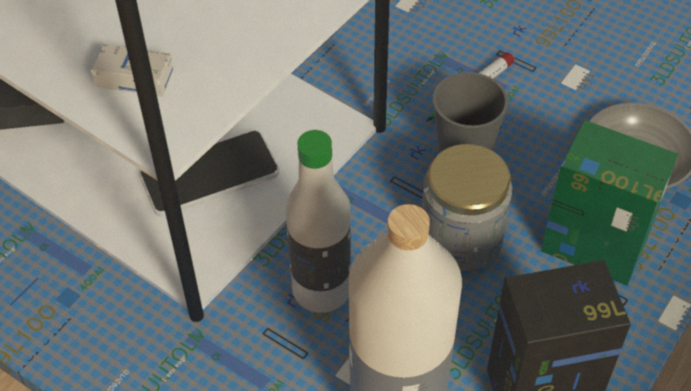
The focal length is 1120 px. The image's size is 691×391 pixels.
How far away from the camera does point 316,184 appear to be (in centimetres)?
97.9

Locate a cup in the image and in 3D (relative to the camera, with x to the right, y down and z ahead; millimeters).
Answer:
[468,108], at (135, -95, 1224)

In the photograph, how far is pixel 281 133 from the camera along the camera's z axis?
1.256 m

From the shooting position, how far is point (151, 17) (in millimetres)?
1066

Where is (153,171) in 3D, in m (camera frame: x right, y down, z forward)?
(-0.164, -0.021, 0.954)

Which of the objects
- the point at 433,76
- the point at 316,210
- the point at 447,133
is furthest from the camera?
the point at 433,76

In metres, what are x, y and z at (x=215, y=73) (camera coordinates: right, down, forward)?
(-0.119, -0.111, 1.021)

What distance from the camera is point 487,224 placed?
3.561 ft

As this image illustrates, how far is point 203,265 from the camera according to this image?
1.151 meters

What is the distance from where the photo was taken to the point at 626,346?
109.7cm

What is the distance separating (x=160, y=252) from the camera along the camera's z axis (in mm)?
1161

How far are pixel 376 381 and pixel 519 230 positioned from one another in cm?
32.5

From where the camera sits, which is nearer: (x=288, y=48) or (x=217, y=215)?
(x=288, y=48)

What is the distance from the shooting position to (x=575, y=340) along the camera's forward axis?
3.035 ft

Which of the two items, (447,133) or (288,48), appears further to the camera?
(447,133)

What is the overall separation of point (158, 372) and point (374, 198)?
0.981ft

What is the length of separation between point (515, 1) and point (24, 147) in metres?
0.618

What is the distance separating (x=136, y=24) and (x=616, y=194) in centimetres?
48.8
